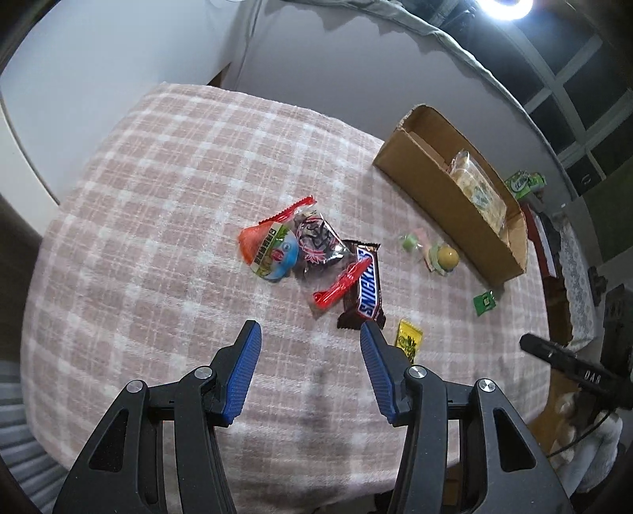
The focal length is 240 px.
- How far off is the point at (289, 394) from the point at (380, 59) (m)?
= 0.740
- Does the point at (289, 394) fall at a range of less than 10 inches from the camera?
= yes
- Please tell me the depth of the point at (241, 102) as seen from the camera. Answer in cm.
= 24.4
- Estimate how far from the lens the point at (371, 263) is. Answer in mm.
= 195
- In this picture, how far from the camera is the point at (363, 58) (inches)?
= 18.6
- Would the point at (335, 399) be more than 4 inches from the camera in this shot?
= yes
